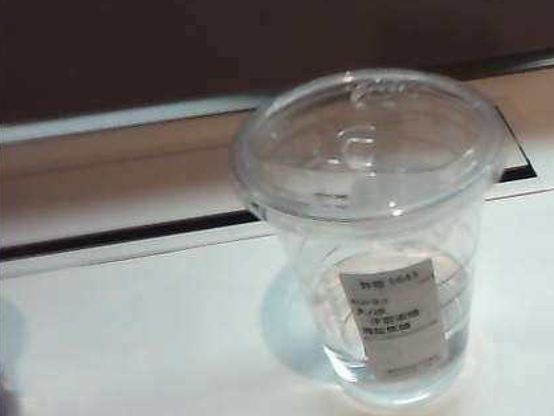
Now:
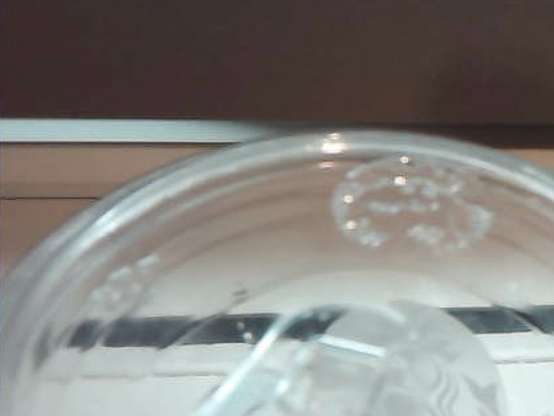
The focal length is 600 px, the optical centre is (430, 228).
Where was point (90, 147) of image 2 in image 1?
[146, 127]
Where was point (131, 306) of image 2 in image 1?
[203, 212]
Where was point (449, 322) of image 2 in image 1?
[403, 194]
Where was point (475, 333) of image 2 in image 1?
[419, 198]
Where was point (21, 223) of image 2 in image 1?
[117, 178]
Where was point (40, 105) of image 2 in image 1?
[110, 101]
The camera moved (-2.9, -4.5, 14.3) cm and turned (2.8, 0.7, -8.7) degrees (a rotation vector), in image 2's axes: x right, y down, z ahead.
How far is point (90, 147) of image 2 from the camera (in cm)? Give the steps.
Match in image 1: (146, 127)
Lens distortion: small
Corrected for the turn = (146, 127) rotated by (-2.8, -0.7, 8.7) degrees = (156, 114)
Parallax in x = 156 - 90 = 66 px
Pixels from centre = 156 - 430 = -274 px
Depth = (focal length * move right - pixels from centre * move ahead) / parallax = (600 * (-2.9) - (-274) * 14.3) / 66 = (-1740 - (-3918.2)) / 66 = 2178.2 / 66 = 33.0 cm
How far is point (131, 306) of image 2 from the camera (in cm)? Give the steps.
Match in image 1: (203, 212)
Lens distortion: small
Corrected for the turn = (203, 212) rotated by (-2.8, -0.7, 8.7) degrees = (198, 206)
Parallax in y = 206 - 306 = -100 px
Pixels from centre = 206 - 228 = -22 px
Depth = (focal length * move down - pixels from centre * move ahead) / parallax = (600 * (-4.5) - (-22) * 14.3) / (-100) = (-2700 - (-314.6)) / (-100) = -2385.4 / (-100) = 23.9 cm
